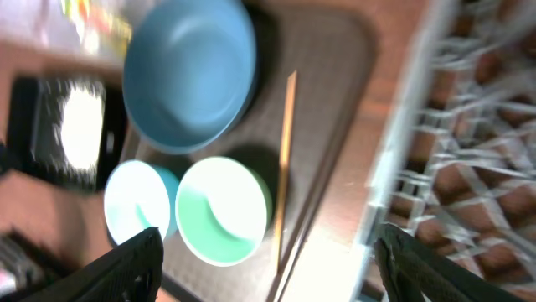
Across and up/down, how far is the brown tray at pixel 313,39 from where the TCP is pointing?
right by 5.3 centimeters, up by 5.8 centimeters
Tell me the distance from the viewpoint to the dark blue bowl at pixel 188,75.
37.1 centimeters
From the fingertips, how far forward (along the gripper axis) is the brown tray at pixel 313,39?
26.0 centimeters
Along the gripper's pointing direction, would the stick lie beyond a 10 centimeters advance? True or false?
true
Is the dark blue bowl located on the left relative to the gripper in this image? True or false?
true
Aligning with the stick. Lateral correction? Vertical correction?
right by 2.8 centimeters, up by 1.2 centimeters
